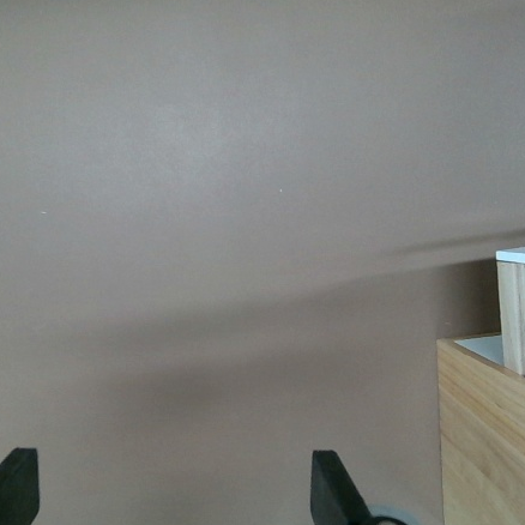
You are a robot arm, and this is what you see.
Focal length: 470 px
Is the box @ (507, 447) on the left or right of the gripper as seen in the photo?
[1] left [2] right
[2] right
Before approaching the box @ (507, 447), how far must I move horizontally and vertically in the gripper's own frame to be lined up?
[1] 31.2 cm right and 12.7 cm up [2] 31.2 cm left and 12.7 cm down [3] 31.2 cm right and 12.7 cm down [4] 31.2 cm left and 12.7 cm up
[3] 31.2 cm right and 12.7 cm down
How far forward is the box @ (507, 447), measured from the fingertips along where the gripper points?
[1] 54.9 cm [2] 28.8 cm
[2] 28.8 cm
